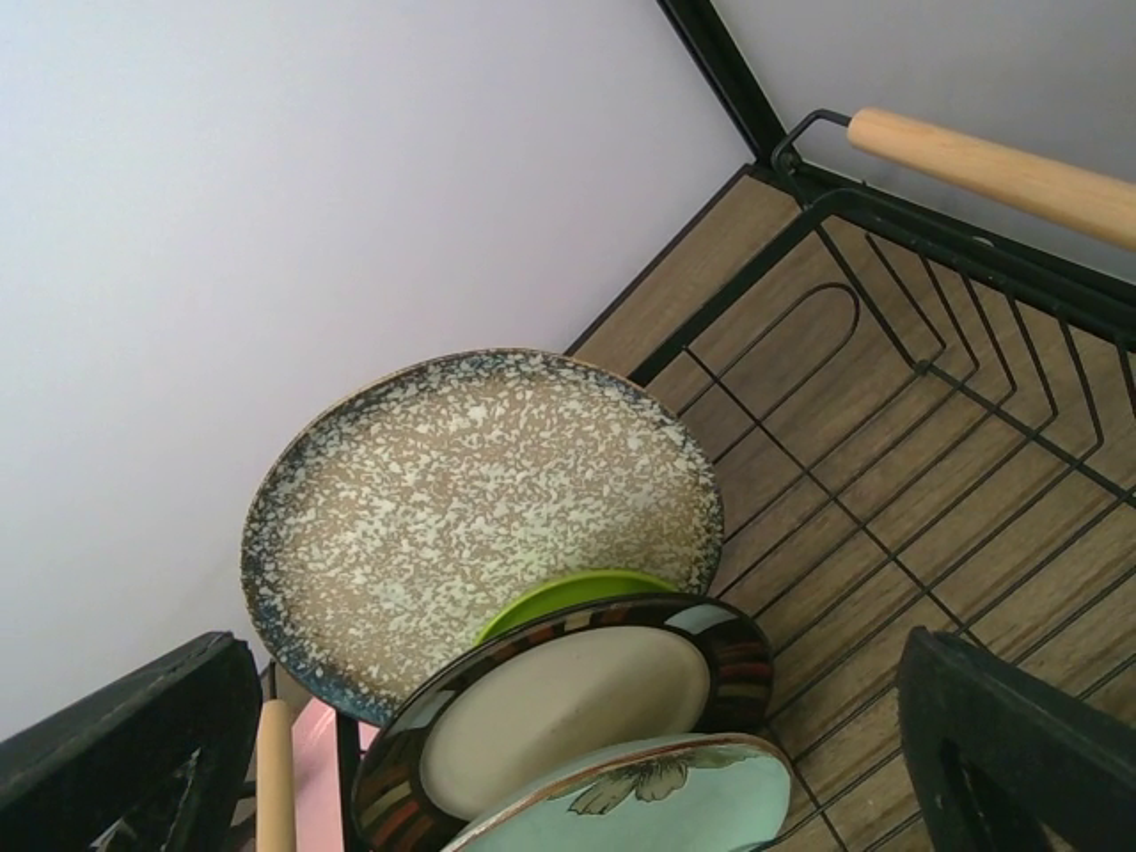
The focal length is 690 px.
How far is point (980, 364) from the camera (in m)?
0.418
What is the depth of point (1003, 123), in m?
0.410
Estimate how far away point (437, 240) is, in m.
0.643
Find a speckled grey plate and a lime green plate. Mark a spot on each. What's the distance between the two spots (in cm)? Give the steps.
Speckled grey plate: pixel (474, 478), depth ≈ 38.3 cm
Lime green plate: pixel (586, 586), depth ≈ 39.0 cm
Gap in the image plane ≈ 8.7 cm
Depth gap = 39.0 - 38.3 = 0.7 cm
Distance = sqrt(gap in the image plane^2 + depth gap^2) = sqrt(8.7^2 + 0.7^2) = 8.7 cm
